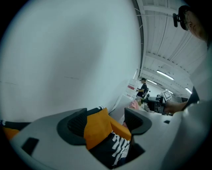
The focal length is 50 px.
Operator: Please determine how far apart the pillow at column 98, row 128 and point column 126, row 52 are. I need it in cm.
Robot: 109.6
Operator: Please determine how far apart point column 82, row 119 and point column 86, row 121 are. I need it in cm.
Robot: 1.6
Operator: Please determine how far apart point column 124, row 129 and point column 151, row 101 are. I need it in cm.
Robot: 61.4
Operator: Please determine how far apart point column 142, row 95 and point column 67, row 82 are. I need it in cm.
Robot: 249.1
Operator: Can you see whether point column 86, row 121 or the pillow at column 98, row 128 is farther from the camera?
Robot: pillow at column 98, row 128
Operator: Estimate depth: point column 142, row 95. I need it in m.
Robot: 1.887
